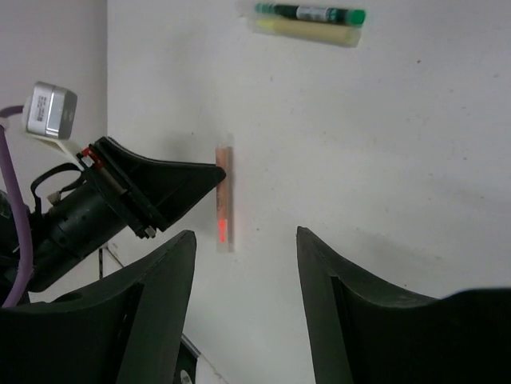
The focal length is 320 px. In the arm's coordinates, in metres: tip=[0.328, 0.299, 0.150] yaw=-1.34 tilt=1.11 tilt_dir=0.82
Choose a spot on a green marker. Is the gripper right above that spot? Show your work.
Green marker: pixel (352, 18)
Where the gripper would land: (374, 215)
Error right in the picture ≈ -0.007 m
Error up in the picture ≈ 0.138 m
Picture right, in the arm's axes = (cos(yaw), sin(yaw)) = (cos(-1.34), sin(-1.34)) = (0.229, -0.973)
Picture up, in the arm's axes = (-sin(yaw), cos(yaw)) = (0.973, 0.229)
Move = error right × picture right + error up × picture up = -0.007 × (0.229, -0.973) + 0.138 × (0.973, 0.229) = (0.133, 0.038) m
Target = tip + move = (0.328, 0.299) + (0.133, 0.038) = (0.461, 0.337) m
Length of the move = √(0.133² + 0.038²) = 0.138 m
Lined up (within 0.02 m)? 0.138 ≥ 0.02, so no
